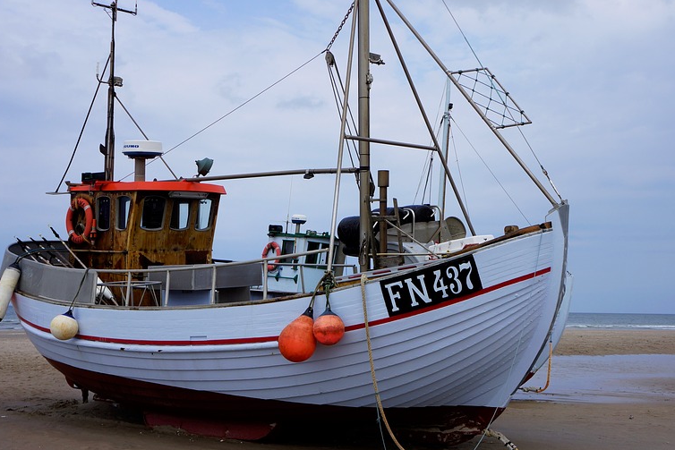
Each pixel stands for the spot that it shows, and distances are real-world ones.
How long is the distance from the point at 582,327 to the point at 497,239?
51058 millimetres

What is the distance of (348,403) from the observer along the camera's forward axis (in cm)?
916

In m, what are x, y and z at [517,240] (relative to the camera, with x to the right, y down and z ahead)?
(1.96, 0.16, 8.49)

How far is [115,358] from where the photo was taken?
11.0 m

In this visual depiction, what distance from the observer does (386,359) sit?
8.71m

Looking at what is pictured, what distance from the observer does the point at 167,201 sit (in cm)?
1286

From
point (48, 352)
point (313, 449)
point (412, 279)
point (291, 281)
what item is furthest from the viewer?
point (291, 281)

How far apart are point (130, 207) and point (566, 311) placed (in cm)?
689

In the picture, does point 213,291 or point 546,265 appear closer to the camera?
point 546,265

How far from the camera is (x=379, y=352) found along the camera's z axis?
8693mm

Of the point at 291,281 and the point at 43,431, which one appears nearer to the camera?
the point at 43,431

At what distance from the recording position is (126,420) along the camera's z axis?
1240cm

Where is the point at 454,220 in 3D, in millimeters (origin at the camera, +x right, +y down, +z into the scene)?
(1775, -69, 11897)

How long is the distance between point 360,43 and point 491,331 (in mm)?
4433

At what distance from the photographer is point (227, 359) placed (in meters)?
9.62

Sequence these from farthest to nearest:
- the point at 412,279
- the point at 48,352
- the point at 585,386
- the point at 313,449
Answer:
the point at 585,386
the point at 48,352
the point at 313,449
the point at 412,279

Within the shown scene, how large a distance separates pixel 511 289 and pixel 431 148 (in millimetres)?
3234

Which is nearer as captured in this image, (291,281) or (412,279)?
(412,279)

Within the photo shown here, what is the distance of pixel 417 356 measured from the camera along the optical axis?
28.5 feet

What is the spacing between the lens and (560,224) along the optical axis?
351 inches

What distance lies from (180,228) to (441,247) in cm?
508

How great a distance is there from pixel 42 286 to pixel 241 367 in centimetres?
464

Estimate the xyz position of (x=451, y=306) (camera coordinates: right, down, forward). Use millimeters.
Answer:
(1232, 874, 8499)
